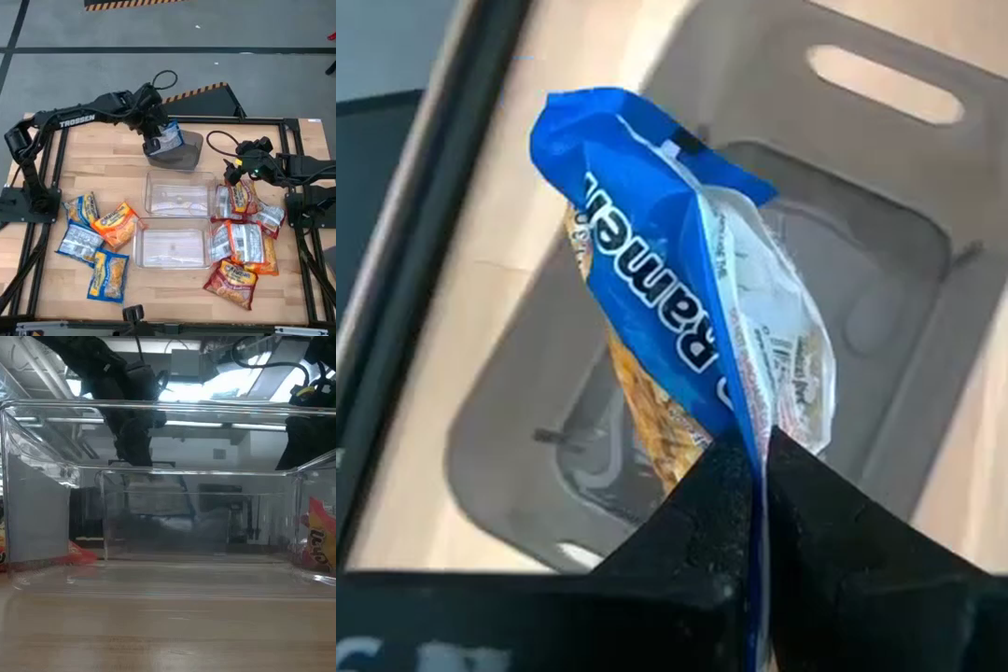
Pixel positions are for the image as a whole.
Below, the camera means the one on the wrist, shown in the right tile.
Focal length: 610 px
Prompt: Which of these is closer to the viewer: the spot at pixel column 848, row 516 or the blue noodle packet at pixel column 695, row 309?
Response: spot at pixel column 848, row 516

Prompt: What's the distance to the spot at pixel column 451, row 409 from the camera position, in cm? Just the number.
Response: 26

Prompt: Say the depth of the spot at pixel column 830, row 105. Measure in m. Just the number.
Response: 0.28

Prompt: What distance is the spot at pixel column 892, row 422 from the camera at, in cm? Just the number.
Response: 25

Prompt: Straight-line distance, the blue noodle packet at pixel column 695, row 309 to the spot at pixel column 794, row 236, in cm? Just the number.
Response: 17

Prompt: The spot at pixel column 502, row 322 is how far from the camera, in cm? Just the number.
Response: 27

